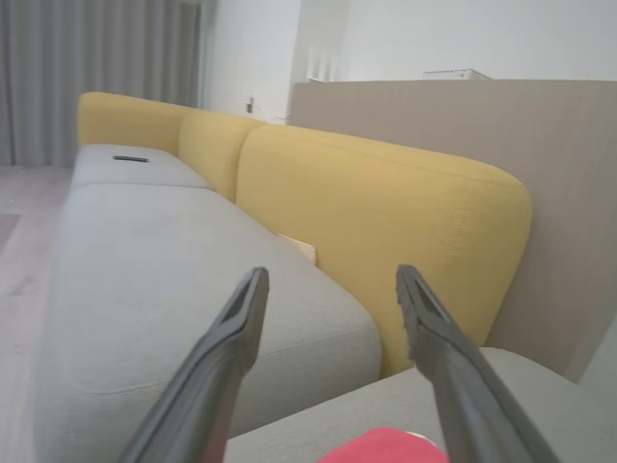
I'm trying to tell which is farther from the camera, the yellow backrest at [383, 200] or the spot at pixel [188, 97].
I'd go with the spot at pixel [188, 97].
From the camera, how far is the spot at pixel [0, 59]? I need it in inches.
About 101.0 inches from the camera.
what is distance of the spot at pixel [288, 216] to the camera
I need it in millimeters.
Roughly 1100 millimeters.
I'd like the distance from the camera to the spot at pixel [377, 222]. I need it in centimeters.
I'd estimate 74.3 centimeters.
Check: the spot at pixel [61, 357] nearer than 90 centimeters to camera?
Yes
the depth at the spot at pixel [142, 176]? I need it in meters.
Somewhere near 1.409 meters.
